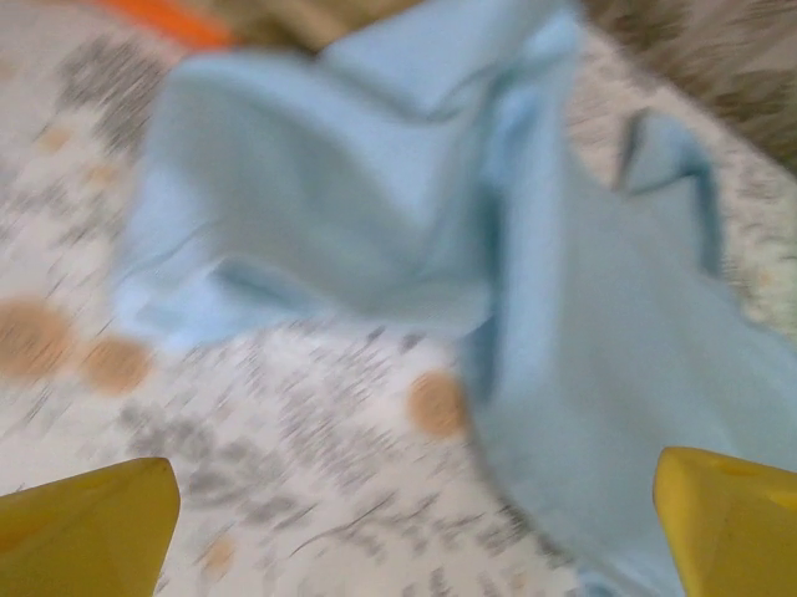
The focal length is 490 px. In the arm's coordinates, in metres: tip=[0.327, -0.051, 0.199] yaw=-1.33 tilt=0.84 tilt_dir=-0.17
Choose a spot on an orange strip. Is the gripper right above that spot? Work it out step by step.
Orange strip: pixel (197, 31)
Where the gripper would land: (269, 459)
Offset right in the picture ≈ -0.061 m
Offset up in the picture ≈ 0.228 m
Picture right, in the arm's axes = (cos(yaw), sin(yaw)) = (cos(-1.33), sin(-1.33)) = (0.238, -0.971)
Picture up, in the arm's axes = (-sin(yaw), cos(yaw)) = (0.971, 0.238)
Move = offset right * picture right + offset up * picture up = -0.061 * (0.238, -0.971) + 0.228 * (0.971, 0.238) = (0.207, 0.113) m
New position = tip + move = (0.327, -0.051) + (0.207, 0.113) = (0.534, 0.062) m
Length of the move = sqrt(0.207^2 + 0.113^2) = 0.236 m
Lined up (within 0.02 m)? 0.236 >= 0.02, so no
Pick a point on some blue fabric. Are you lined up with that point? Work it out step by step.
Blue fabric: pixel (396, 180)
Where the gripper would land: (269, 459)
Offset right in the picture ≈ 0.046 m
Offset up in the picture ≈ 0.140 m
Picture right, in the arm's axes = (cos(yaw), sin(yaw)) = (cos(-1.33), sin(-1.33)) = (0.238, -0.971)
Picture up, in the arm's axes = (-sin(yaw), cos(yaw)) = (0.971, 0.238)
Move = offset right * picture right + offset up * picture up = 0.046 * (0.238, -0.971) + 0.140 * (0.971, 0.238) = (0.147, -0.011) m
New position = tip + move = (0.327, -0.051) + (0.147, -0.011) = (0.474, -0.062) m
Length of the move = sqrt(0.147^2 + (-0.011)^2) = 0.147 m
Lined up (within 0.02 m)? 0.147 >= 0.02, so no
